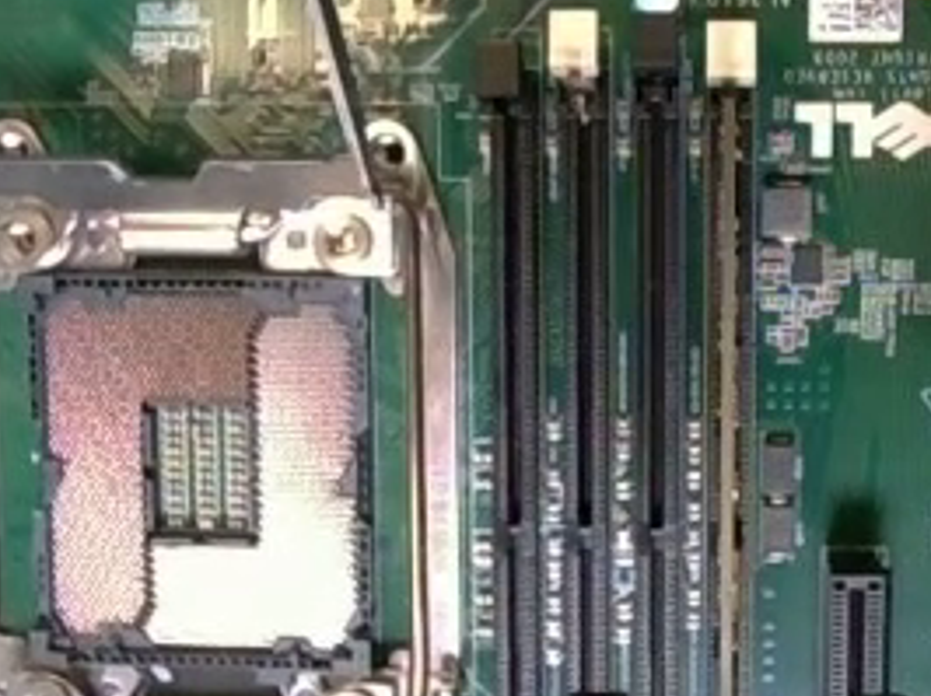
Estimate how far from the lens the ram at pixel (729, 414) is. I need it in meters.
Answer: Around 0.198 m.
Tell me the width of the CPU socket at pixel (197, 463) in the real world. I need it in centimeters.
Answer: About 4.9 cm.
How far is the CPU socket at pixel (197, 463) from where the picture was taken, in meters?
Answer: About 0.204 m from the camera.
